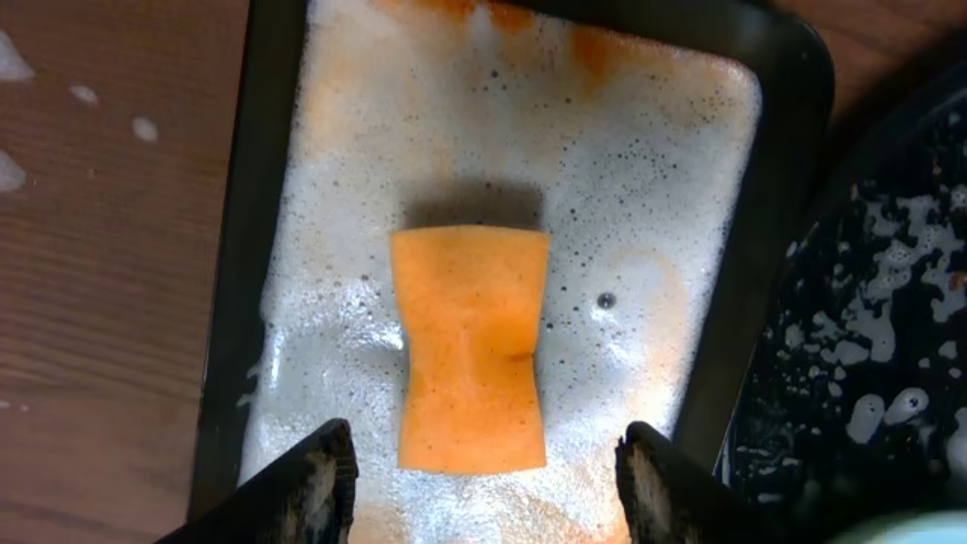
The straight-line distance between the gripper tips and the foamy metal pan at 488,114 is one hundred thirty-one millimetres.
